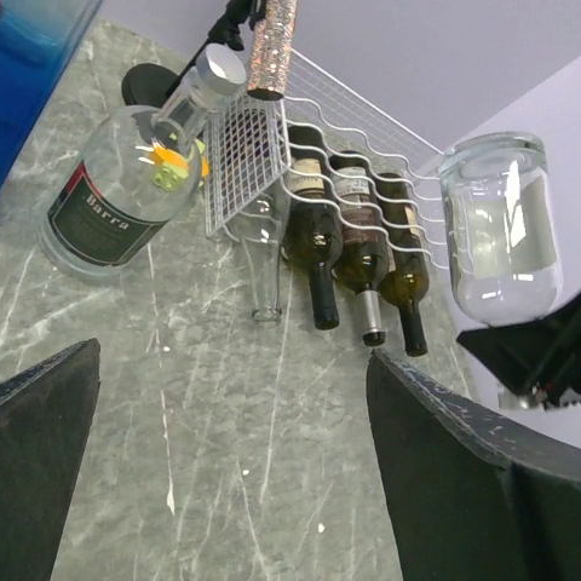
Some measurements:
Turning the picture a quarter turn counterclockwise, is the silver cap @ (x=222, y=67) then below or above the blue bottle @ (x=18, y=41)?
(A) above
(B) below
A
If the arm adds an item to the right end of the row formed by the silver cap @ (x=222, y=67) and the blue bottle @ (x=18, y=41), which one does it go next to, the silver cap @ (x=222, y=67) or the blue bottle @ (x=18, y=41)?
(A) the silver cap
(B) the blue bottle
A
